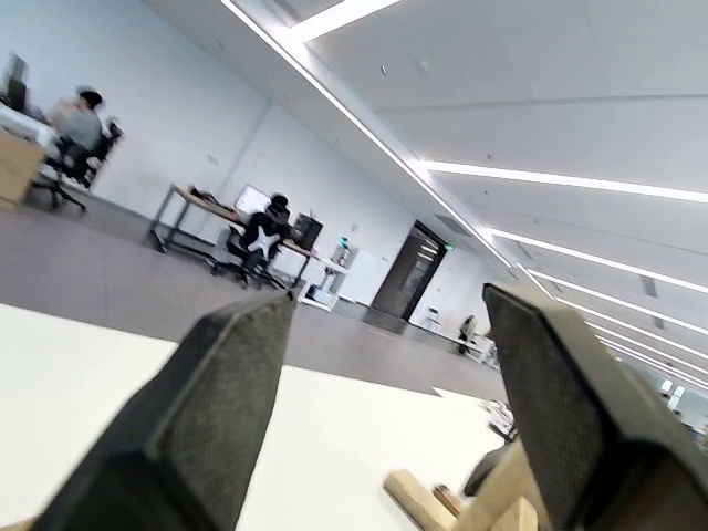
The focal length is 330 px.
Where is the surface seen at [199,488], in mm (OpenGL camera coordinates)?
(-29, -34, -55)

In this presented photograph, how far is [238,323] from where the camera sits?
0.068m

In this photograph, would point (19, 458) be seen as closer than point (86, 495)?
No

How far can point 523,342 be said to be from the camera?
0.074m

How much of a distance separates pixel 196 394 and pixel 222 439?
12 millimetres

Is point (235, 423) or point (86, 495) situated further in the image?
point (235, 423)

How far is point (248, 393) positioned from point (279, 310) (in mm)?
24

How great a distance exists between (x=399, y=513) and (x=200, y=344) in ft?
1.485

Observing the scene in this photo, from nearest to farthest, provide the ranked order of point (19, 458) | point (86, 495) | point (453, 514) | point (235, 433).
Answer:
point (86, 495), point (235, 433), point (19, 458), point (453, 514)

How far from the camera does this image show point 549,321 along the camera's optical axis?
6.7cm

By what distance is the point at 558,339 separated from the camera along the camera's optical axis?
0.063 meters

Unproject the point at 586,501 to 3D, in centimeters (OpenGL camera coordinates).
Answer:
(3.4, -3.5, -5.3)

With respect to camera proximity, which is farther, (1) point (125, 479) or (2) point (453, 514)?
(2) point (453, 514)

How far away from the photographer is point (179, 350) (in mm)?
63

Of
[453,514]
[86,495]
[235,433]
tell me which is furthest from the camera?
[453,514]

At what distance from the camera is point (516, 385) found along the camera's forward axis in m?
0.078

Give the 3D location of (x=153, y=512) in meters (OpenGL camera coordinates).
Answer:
(-0.032, -0.034, -0.049)

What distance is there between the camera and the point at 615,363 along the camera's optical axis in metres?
0.059

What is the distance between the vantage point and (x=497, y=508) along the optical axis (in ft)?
0.832

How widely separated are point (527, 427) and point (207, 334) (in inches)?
2.73

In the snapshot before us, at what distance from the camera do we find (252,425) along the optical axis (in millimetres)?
73
